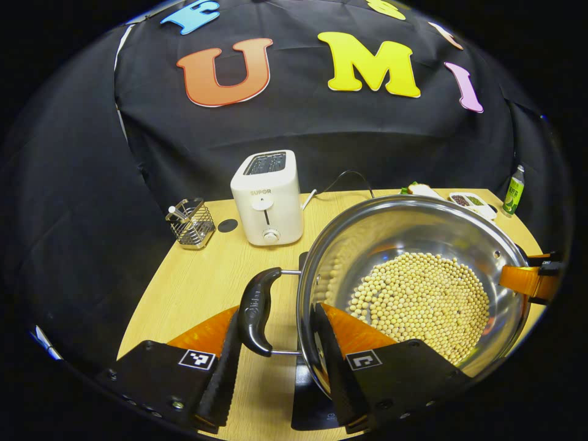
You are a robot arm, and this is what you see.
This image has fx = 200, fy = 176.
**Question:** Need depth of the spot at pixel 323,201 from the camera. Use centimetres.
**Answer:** 53.9

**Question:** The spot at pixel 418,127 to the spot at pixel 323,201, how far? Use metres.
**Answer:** 0.474

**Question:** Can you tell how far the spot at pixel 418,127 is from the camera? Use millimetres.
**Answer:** 512

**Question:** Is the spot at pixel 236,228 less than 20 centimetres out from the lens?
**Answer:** No

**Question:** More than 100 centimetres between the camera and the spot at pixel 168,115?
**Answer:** No

